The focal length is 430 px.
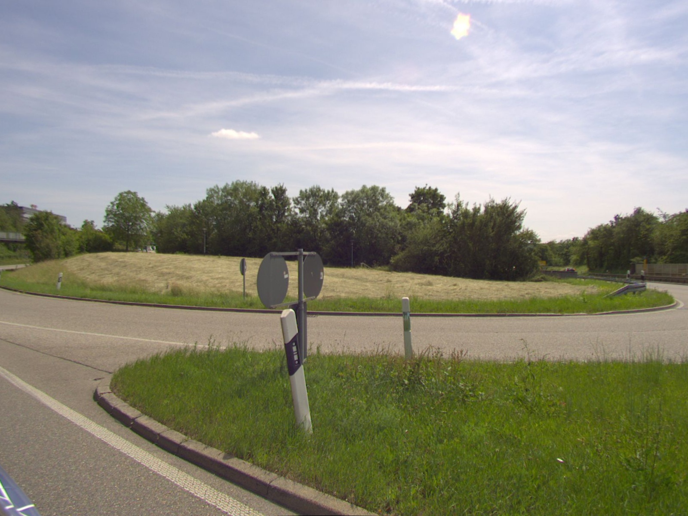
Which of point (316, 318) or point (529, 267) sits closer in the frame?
point (316, 318)

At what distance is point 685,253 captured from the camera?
170ft

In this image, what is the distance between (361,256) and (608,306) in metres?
35.9

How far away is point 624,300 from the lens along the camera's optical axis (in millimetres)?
16287

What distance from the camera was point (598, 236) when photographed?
3097 inches

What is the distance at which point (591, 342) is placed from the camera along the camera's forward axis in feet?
28.5

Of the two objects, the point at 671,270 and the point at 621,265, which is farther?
the point at 621,265

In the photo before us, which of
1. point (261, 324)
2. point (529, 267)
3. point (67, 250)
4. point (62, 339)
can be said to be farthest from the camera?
point (67, 250)

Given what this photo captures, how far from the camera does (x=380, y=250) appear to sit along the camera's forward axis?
2040 inches

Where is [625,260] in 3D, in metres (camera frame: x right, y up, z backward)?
(44.08, -0.36, -68.76)

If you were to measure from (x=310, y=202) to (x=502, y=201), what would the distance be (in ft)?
86.2

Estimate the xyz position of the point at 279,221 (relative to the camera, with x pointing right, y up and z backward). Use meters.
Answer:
(-9.34, 5.18, -61.81)

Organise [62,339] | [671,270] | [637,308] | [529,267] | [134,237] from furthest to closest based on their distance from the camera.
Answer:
1. [134,237]
2. [671,270]
3. [529,267]
4. [637,308]
5. [62,339]

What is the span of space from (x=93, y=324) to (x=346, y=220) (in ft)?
139

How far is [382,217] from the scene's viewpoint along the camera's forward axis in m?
51.1

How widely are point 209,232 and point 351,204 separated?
2538 cm

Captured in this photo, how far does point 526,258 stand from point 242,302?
107 feet

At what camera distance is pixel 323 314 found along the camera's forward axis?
12.9 metres

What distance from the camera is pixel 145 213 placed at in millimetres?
72140

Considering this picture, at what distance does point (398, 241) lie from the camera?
50385 mm

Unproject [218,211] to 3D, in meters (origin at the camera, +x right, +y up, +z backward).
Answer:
(-21.02, 7.64, -71.24)

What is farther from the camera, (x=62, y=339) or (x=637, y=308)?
(x=637, y=308)

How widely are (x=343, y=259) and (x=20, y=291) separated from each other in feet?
106
